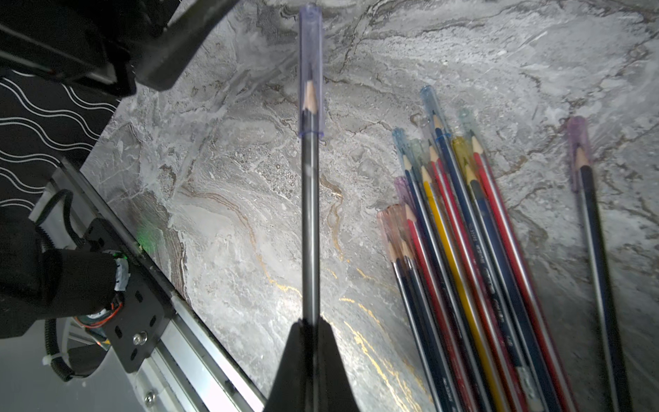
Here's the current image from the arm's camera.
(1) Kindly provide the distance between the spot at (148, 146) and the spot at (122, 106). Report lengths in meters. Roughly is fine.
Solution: 0.13 m
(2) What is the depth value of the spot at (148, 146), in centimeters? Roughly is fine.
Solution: 33 cm
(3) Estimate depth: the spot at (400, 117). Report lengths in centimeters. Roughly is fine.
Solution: 21 cm
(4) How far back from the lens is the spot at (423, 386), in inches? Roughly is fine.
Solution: 6 in
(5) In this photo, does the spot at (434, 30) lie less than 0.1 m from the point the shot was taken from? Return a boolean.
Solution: False
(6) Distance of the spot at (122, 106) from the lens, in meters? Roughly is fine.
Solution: 0.38 m
